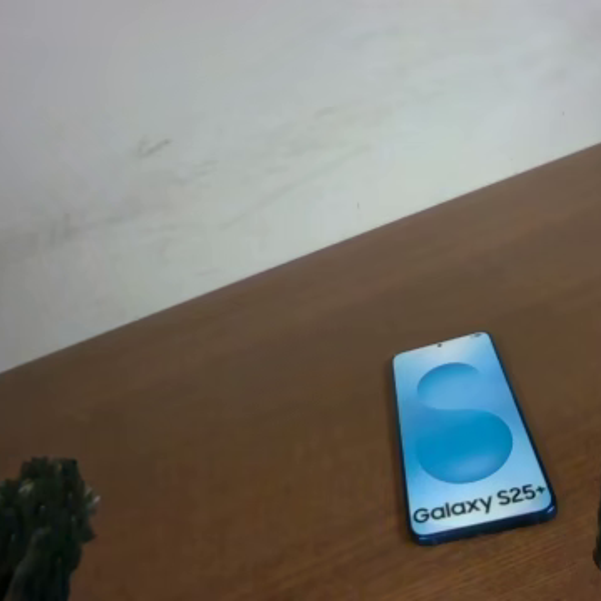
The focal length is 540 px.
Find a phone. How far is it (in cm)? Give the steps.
Pixel: (476, 481)
Edges: (401, 449), (524, 424)
Apparent size = √((524 − 401)² + (449 − 424)²) = 126 px
True size ≈ 7.3 cm
Distance from the camera = focal length × true size / apparent size = 540 × 7.3 / 126 = 31.3 cm
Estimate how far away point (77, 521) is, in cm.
9.3
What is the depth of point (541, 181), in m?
0.62
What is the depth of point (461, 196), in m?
0.65
